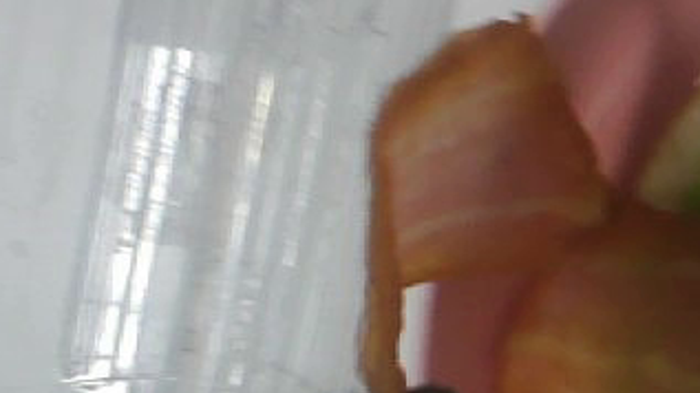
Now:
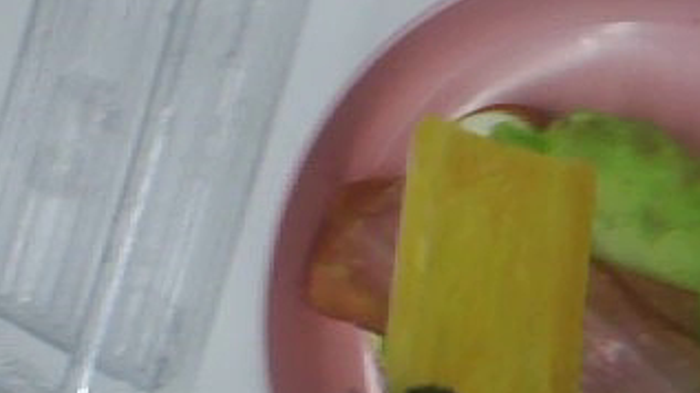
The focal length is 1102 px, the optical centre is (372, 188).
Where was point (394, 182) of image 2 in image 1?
[634, 187]
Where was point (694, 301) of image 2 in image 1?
out of view
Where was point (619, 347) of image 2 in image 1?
out of view
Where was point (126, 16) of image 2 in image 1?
out of view
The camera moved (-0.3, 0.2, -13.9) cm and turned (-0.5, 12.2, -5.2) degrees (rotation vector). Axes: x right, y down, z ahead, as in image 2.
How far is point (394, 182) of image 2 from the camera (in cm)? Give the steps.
Same point in image 1: (634, 187)
Lens distortion: small
Without the rotation = (634, 187) rotated by (0.5, -12.2, 5.2) degrees = (394, 190)
Shift in y = 190 - 182 = 8 px, too small to triangulate
Estimated depth: about 33.7 cm
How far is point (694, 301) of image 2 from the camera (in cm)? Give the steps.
Same point in image 1: out of view, so can't triangulate
Estimated depth: about 28.1 cm
